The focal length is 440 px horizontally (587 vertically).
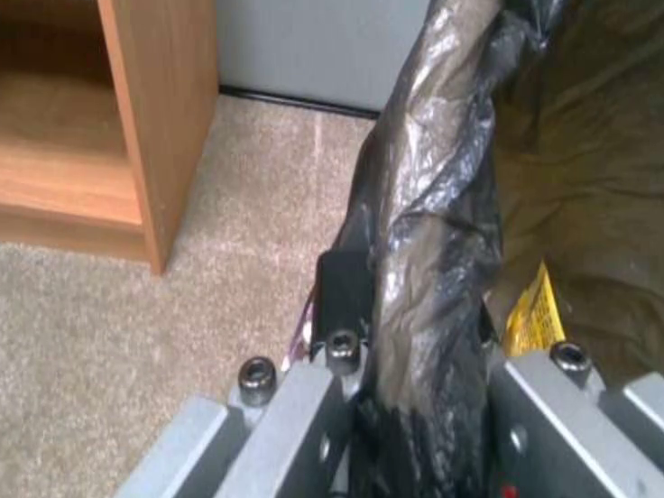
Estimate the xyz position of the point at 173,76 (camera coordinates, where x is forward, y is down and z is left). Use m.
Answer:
(0.531, -0.155, 0.188)

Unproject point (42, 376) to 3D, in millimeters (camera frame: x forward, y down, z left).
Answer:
(506, 105, 319)

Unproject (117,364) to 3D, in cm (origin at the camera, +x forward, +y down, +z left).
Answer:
(52.3, 9.9, 24.5)

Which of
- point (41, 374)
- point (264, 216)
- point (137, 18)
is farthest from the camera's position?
point (264, 216)

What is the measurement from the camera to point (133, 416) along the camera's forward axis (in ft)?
1.63

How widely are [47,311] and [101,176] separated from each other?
0.447ft

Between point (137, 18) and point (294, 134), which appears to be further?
point (294, 134)

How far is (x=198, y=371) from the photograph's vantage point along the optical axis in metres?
0.53

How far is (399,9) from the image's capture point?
2.181 feet

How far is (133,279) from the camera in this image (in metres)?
0.58

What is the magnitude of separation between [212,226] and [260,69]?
242 mm

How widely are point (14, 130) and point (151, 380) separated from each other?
0.32 m

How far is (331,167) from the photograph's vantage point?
2.383ft

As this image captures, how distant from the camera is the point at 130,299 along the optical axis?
1.859 ft

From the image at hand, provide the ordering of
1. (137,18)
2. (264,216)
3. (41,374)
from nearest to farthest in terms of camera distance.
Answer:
1. (137,18)
2. (41,374)
3. (264,216)

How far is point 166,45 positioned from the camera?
1.621 feet

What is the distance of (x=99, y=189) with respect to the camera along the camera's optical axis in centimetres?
55.9

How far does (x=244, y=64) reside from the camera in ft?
2.47

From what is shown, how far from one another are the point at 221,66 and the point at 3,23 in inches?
13.20

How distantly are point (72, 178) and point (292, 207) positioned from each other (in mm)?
287

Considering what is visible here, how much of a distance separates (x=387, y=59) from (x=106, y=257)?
47.2 centimetres

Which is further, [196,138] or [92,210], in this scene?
[196,138]

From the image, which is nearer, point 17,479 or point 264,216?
point 17,479
